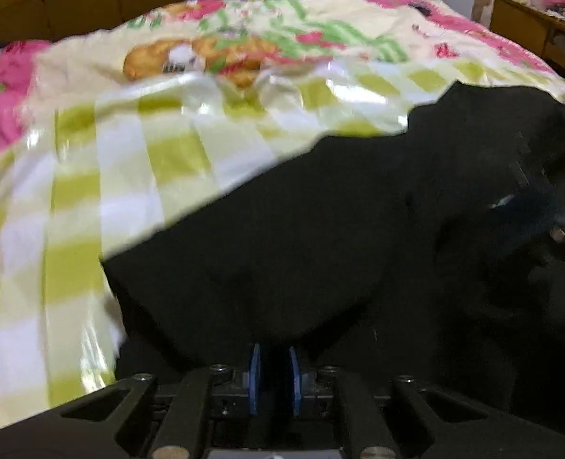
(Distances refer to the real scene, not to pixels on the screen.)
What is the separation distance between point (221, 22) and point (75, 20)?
1402 mm

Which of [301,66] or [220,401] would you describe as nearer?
[220,401]

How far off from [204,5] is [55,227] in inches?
31.47

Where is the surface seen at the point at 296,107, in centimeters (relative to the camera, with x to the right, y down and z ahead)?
(1.9, -15.5, 43.1)

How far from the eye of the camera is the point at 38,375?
0.553 feet

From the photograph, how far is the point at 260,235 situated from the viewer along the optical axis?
183 millimetres

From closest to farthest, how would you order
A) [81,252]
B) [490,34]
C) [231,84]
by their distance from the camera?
[81,252] < [231,84] < [490,34]

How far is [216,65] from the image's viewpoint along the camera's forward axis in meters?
0.517

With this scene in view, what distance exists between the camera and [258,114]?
421 mm

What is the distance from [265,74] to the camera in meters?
0.447

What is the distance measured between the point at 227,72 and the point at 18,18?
1779mm

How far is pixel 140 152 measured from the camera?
0.326 meters

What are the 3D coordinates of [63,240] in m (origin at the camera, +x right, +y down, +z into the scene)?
(-0.173, 0.005, 0.241)

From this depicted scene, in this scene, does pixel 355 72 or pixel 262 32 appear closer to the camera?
pixel 355 72

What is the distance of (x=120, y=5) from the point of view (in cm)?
152.2

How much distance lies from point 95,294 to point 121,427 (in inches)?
7.10

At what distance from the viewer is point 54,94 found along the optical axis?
520 millimetres

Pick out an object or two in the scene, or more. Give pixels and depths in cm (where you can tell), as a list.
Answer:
- green-checked cover (91, 187): 29.0 cm
- black pants (318, 234)
